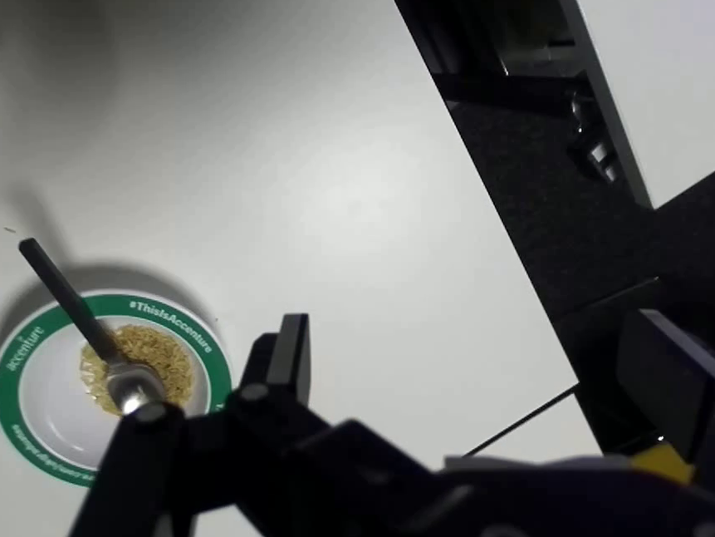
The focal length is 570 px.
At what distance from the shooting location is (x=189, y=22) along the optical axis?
386 millimetres

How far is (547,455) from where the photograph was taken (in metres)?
0.584

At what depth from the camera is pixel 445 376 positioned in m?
0.527

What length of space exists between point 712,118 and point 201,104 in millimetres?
428

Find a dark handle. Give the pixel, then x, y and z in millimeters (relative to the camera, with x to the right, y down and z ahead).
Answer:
[67, 298], at (-185, 19, 362)

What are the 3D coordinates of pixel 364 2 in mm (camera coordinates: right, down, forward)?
(5, -191, 407)

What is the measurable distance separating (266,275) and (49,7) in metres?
0.233

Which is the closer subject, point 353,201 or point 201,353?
point 201,353

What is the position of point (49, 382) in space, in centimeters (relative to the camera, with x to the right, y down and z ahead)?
(-22.6, 8.4, 41.5)

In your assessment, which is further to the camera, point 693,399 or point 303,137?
point 303,137

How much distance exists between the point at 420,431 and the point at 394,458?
46.9 cm

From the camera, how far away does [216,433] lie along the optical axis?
0.373 ft

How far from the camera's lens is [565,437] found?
1.910ft

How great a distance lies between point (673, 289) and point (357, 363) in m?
1.319

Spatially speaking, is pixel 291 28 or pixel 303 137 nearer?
pixel 291 28

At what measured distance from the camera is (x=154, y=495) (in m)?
0.086

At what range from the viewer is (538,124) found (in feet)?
4.228

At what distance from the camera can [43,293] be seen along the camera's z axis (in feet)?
1.385
